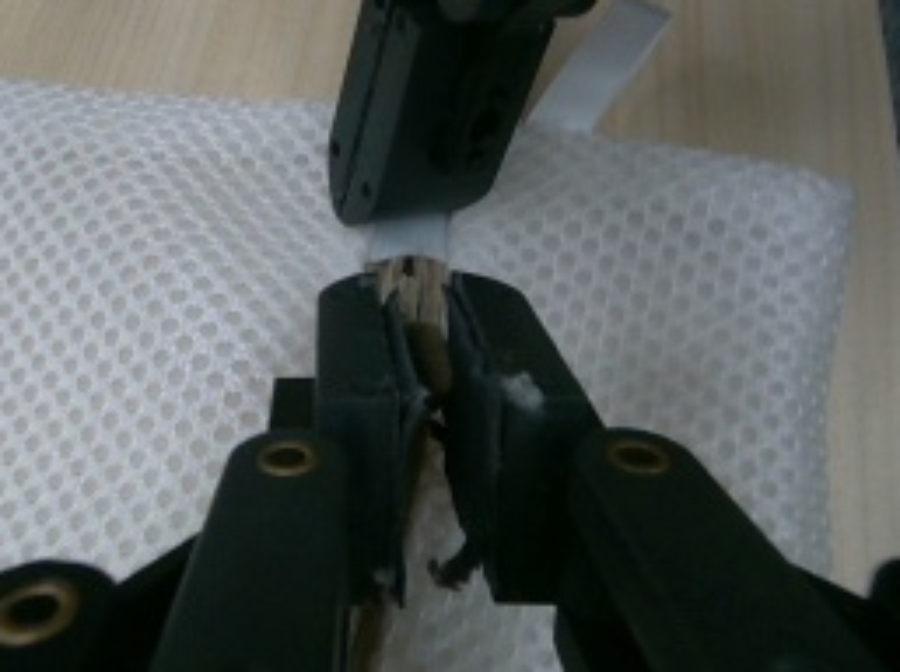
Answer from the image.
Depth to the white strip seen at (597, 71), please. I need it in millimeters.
136 millimeters from the camera.

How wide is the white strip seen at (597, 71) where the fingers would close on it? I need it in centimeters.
It measures about 1.0 centimeters.

